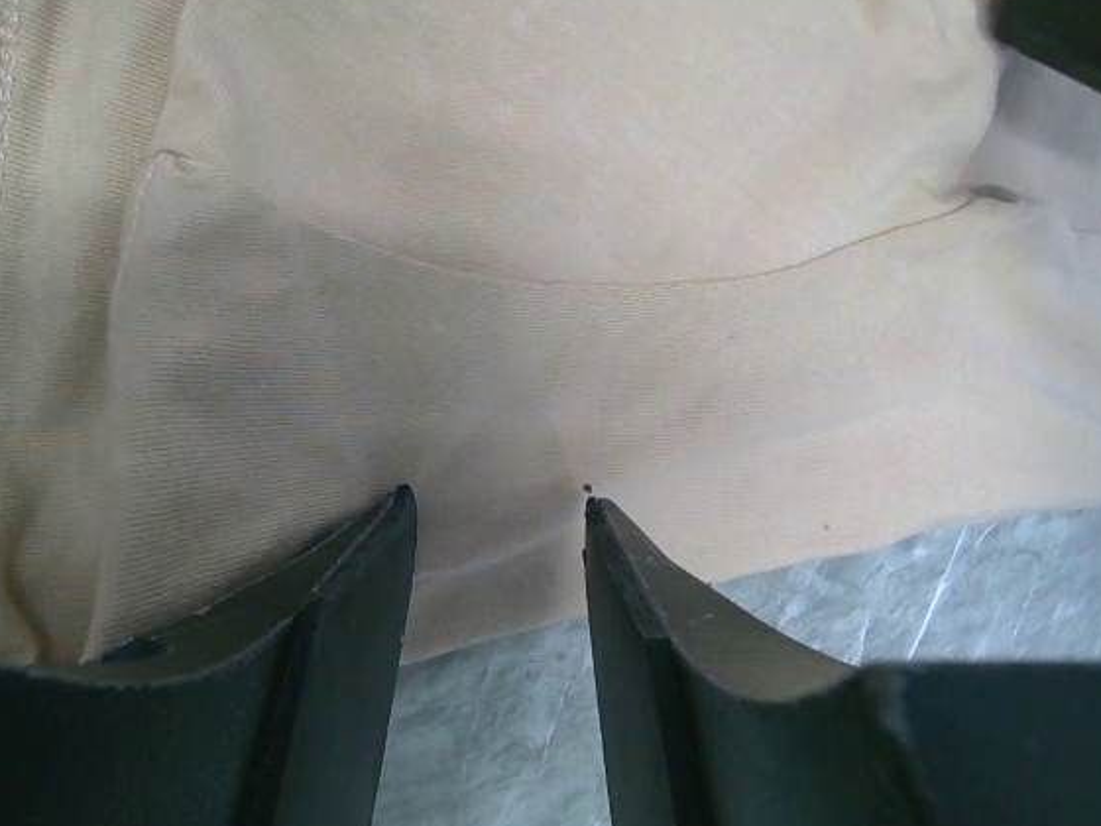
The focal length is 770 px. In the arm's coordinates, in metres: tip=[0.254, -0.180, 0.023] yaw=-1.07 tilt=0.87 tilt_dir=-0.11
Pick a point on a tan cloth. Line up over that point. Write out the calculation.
Tan cloth: at (500, 229)
Going straight down, the gripper lands at: (466, 496)
Error right in the image ≈ 0.007 m
Error up in the image ≈ 0.053 m
Image right, in the arm's axes = (cos(yaw), sin(yaw)) = (cos(-1.07), sin(-1.07)) = (0.480, -0.877)
Image up, in the arm's axes = (-sin(yaw), cos(yaw)) = (0.877, 0.480)
Move = error right × image right + error up × image up = 0.007 × (0.480, -0.877) + 0.053 × (0.877, 0.480) = (0.050, 0.019) m
New position = tip + move = (0.254, -0.180) + (0.050, 0.019) = (0.304, -0.161) m
Length of the move = √(0.050² + 0.019²) = 0.053 m
Lined up before the move (within 0.02 m)? 0.053 ≥ 0.02, so no
